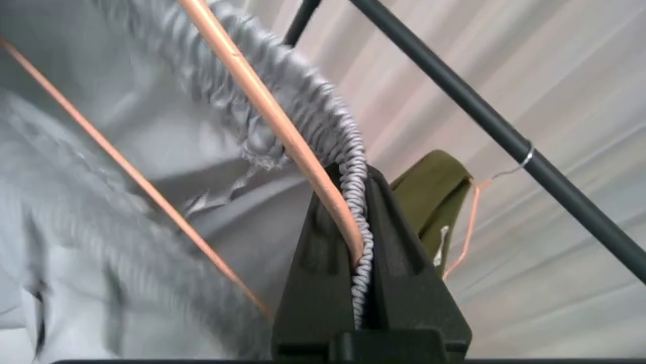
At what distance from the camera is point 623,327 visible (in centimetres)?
95.8

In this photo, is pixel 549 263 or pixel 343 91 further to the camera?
pixel 343 91

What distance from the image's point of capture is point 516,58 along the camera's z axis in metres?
0.885

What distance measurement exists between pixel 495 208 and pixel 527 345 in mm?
539

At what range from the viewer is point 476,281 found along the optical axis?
115.6cm

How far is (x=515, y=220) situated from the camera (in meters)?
1.023

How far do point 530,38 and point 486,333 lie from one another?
102.8cm

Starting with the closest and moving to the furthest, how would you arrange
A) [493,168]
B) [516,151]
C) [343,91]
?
[516,151], [493,168], [343,91]

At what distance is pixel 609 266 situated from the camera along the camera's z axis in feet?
3.029

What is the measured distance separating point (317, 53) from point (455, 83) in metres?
0.724

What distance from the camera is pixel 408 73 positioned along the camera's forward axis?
1.078m

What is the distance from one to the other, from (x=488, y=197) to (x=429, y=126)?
0.298m

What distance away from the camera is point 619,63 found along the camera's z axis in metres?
0.776

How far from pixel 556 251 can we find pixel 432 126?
1.773ft

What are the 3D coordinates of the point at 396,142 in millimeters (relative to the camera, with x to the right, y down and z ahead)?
(278, -139, 1174)

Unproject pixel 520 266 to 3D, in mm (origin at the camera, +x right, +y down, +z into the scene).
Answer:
(666, 284, 1062)

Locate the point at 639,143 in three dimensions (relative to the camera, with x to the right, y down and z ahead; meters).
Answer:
(0.804, -0.094, 0.801)

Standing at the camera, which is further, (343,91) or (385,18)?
(343,91)

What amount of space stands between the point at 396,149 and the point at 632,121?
634 mm

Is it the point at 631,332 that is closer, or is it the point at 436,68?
the point at 436,68

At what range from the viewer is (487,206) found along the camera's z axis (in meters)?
1.055

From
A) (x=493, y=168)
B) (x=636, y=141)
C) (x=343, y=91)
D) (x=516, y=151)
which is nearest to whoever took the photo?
(x=516, y=151)

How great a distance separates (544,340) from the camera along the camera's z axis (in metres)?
1.104
